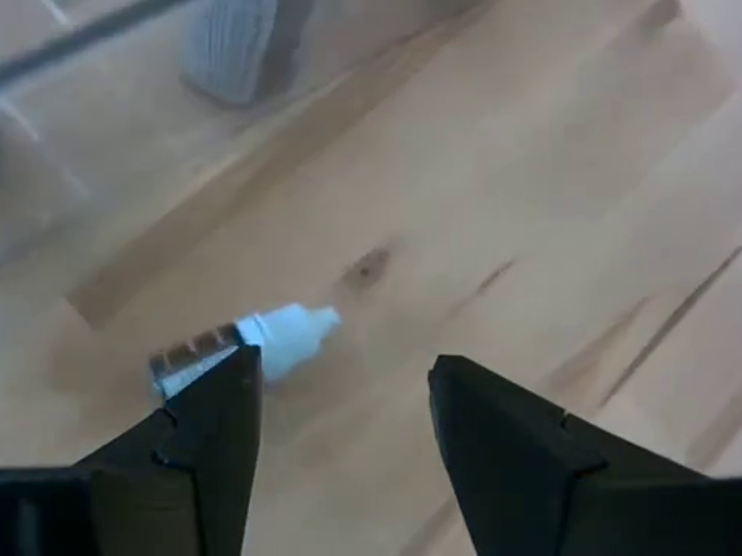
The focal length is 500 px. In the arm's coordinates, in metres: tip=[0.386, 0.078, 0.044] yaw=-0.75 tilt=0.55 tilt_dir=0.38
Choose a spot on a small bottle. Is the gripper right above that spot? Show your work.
Small bottle: at (286, 331)
Where the gripper would land: (311, 367)
Offset right in the picture: about -0.007 m
Offset up in the picture: about 0.011 m
Picture right, in the arm's axes = (cos(yaw), sin(yaw)) = (cos(-0.75), sin(-0.75)) = (0.732, -0.682)
Picture up, in the arm's axes = (-sin(yaw), cos(yaw)) = (0.682, 0.732)
Move = offset right * picture right + offset up * picture up = -0.007 * (0.732, -0.682) + 0.011 * (0.682, 0.732) = (0.002, 0.013) m
Target = tip + move = (0.386, 0.078) + (0.002, 0.013) = (0.388, 0.091) m
Distance to move = sqrt(0.002^2 + 0.013^2) = 0.013 m
Lined up (within 0.02 m)? 0.013 < 0.02, so yes
